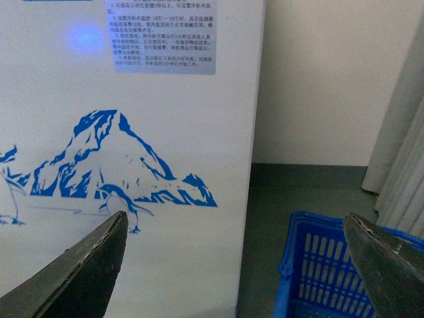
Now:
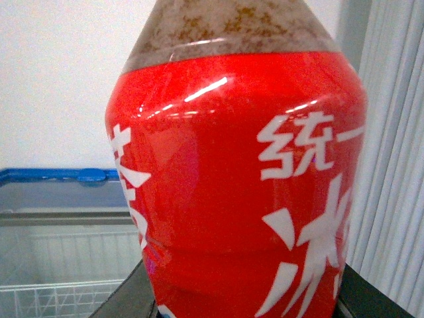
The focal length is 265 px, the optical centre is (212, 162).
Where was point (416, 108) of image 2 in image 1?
out of view
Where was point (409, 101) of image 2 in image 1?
out of view
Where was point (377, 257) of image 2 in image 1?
out of view
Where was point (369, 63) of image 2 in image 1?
out of view
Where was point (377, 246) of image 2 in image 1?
out of view
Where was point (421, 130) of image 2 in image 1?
out of view
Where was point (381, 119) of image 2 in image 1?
out of view
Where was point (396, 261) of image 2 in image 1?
out of view
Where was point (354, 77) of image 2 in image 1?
out of view
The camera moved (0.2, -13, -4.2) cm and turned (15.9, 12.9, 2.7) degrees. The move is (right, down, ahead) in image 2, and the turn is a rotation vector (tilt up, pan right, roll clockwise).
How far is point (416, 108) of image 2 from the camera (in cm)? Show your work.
Match in image 1: out of view, so can't triangulate
Estimated depth ≈ 48.7 cm
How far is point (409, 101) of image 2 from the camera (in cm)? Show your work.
Match in image 1: out of view, so can't triangulate
Estimated depth ≈ 49.9 cm
